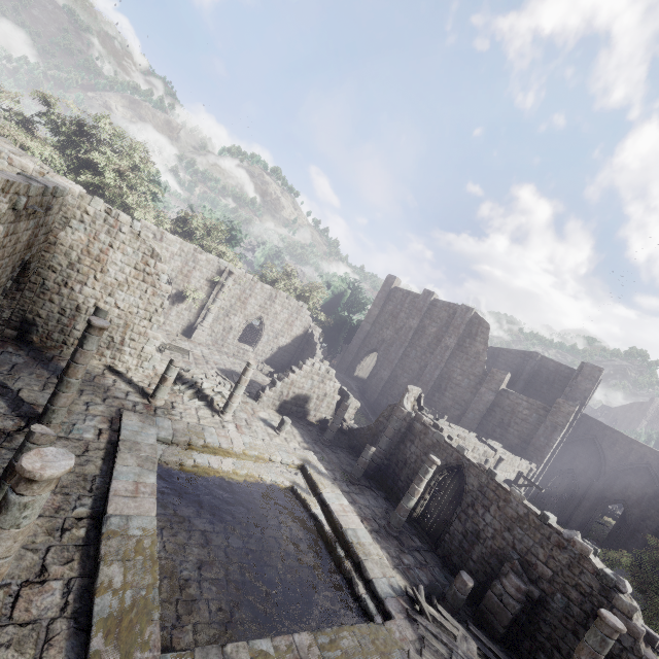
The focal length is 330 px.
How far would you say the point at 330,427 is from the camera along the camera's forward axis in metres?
20.8

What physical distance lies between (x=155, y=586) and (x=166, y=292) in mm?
12691

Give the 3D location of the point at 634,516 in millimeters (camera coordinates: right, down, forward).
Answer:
(25915, 15864, 27969)

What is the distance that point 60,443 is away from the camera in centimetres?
1031

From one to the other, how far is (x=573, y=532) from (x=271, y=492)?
11769 mm

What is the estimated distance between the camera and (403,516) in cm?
1484

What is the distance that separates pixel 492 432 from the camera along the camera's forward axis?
26828mm

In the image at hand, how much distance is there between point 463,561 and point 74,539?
1479 cm

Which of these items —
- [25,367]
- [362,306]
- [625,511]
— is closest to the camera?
[25,367]

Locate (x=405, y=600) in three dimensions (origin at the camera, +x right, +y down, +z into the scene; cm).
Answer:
(255, 914, 1110)

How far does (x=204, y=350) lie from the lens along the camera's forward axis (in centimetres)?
2598

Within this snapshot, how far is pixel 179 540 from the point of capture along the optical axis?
953 centimetres

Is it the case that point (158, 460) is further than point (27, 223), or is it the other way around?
point (158, 460)

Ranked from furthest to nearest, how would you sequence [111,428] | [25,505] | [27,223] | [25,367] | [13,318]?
[13,318], [25,367], [111,428], [27,223], [25,505]

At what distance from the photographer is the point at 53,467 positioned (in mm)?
4434

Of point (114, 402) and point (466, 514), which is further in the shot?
point (466, 514)

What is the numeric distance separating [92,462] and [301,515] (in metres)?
7.77

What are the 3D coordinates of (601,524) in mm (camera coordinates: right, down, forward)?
(29162, 20893, 35281)

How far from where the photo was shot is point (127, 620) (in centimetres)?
650

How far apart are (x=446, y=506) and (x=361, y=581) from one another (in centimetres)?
673

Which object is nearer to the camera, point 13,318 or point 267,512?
point 267,512

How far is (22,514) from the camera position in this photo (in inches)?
174

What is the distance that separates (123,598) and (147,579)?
661 millimetres
